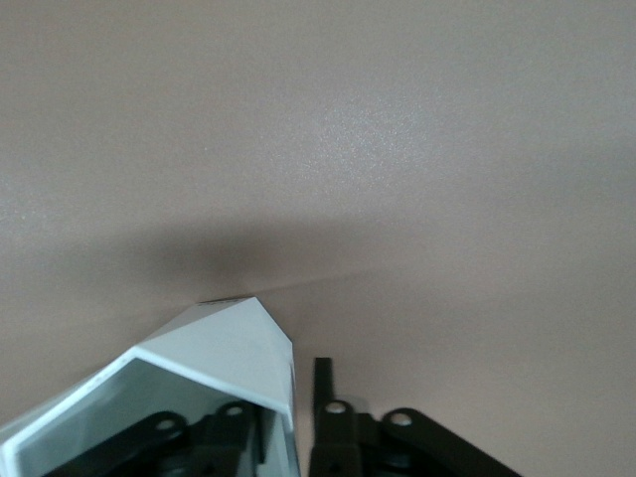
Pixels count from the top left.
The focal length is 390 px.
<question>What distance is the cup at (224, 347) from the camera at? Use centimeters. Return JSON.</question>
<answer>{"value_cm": 13.9}</answer>
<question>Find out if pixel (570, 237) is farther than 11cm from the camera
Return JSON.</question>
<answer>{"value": true}</answer>
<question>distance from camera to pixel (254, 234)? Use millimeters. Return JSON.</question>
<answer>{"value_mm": 193}</answer>
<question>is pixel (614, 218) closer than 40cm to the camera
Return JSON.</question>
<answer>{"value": true}</answer>
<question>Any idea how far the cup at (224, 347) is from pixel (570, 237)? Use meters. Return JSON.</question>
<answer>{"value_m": 0.179}</answer>
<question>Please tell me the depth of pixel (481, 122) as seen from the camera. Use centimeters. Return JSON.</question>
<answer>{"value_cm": 18.9}</answer>
